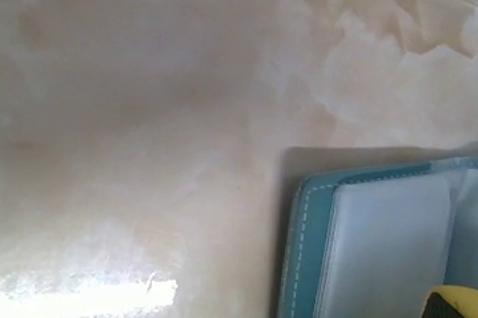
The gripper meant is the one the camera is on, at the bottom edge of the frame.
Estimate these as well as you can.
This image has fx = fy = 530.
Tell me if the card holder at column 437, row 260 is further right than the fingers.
yes

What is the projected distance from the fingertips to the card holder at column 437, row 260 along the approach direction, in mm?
Still 68 mm.

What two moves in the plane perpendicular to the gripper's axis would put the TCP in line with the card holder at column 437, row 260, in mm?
You'd move 83 mm right and 48 mm down.

